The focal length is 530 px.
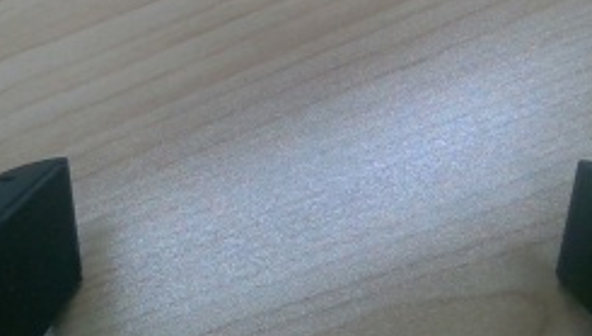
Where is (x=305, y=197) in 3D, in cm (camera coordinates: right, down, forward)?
(0.2, 0.6, 11.0)

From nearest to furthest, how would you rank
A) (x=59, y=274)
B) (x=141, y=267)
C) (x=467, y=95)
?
1. (x=59, y=274)
2. (x=141, y=267)
3. (x=467, y=95)

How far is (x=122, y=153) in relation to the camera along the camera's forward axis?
112 mm

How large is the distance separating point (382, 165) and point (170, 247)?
4.8 cm

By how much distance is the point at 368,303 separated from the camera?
3.99 inches

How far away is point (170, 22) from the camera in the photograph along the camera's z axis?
0.13m

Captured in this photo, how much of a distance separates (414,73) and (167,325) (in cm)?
7.7

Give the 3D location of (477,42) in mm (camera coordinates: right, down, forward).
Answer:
(44, -31, 128)

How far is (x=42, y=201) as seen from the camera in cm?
7.6

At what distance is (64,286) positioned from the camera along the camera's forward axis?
3.38 inches

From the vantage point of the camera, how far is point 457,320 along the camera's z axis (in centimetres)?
10.1

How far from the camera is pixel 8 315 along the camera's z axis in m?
0.07

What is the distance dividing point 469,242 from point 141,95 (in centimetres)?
7.8

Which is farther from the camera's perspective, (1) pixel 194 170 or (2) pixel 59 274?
(1) pixel 194 170

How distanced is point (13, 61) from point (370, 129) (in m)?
0.09

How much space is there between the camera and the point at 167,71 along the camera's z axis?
0.12 metres

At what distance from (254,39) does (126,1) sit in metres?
0.04

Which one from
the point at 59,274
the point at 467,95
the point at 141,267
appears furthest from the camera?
the point at 467,95

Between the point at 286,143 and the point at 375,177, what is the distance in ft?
0.07

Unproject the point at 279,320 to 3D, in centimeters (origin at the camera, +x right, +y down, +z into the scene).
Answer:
(-0.3, 2.8, 9.9)

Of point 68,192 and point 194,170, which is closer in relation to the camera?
point 68,192

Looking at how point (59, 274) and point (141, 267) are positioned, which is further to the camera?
point (141, 267)

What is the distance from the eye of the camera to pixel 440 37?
12.9 cm
